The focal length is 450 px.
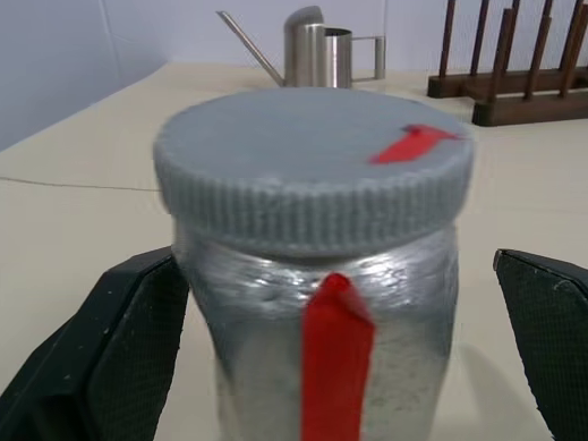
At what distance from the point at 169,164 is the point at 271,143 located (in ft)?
0.050

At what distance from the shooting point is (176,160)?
2.56 inches

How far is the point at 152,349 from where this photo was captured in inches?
2.96

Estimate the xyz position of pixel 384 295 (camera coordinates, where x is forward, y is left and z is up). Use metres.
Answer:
(0.066, -0.014, -0.011)

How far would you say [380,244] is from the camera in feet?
0.206

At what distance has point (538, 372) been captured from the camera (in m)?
0.080

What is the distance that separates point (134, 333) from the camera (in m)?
0.070

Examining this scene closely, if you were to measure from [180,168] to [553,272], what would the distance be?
0.066 meters

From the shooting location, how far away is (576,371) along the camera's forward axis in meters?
0.069

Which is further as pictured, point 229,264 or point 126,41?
point 126,41

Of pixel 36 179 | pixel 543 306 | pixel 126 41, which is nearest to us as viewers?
pixel 543 306

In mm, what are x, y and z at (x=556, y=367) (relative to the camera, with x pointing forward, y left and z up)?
(74, -46, -26)

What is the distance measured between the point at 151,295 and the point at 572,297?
0.070 m

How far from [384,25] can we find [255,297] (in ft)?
2.061

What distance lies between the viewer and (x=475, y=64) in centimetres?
49.7

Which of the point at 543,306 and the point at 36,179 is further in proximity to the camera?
the point at 36,179

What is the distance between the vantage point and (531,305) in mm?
84

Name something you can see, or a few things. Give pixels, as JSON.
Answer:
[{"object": "jar", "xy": [408, 347]}]
